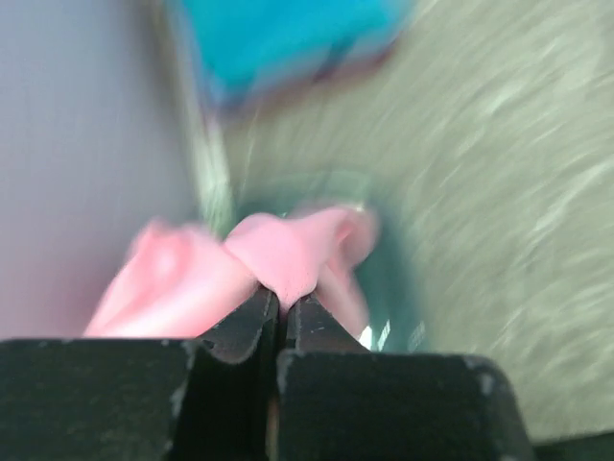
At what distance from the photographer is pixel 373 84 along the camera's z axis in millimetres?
470

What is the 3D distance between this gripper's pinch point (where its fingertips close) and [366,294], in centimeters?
33.5

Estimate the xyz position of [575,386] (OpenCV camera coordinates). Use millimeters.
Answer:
(324, 184, 446)

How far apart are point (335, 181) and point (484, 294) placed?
0.230m

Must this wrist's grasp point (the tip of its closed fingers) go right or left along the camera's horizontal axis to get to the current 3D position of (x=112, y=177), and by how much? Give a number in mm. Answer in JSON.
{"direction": "left", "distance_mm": 163}

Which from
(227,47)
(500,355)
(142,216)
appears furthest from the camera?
(500,355)

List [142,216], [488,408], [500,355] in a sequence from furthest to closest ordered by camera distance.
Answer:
[500,355] → [142,216] → [488,408]

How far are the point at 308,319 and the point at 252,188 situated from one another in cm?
40.3

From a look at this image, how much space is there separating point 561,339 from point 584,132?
25.1 centimetres

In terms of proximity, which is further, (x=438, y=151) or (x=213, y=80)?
(x=438, y=151)

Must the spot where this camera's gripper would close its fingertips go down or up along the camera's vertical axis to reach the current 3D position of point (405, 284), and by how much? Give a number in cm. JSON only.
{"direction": "down", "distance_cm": 4.7}

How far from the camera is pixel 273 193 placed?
0.480 m

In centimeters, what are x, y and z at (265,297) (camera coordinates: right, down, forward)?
(-1.2, 1.9, 11.0)

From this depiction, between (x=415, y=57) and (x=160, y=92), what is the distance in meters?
0.319

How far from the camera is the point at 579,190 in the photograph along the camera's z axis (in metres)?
0.447

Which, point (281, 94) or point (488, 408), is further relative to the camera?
point (281, 94)

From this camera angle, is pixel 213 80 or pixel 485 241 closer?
pixel 213 80

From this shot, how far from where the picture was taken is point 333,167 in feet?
1.557

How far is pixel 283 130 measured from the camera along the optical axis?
48.0cm

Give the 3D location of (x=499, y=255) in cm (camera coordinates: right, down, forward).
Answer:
(23.6, 2.8, 45.5)

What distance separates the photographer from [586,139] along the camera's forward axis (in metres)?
0.446

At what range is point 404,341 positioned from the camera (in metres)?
0.465

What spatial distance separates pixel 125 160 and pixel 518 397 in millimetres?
515

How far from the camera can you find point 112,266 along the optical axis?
0.302 meters

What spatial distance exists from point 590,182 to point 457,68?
21.1cm

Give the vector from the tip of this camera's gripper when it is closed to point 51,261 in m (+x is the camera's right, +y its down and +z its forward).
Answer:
(-0.159, 0.001, 0.091)

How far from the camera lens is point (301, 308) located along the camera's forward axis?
0.101 metres
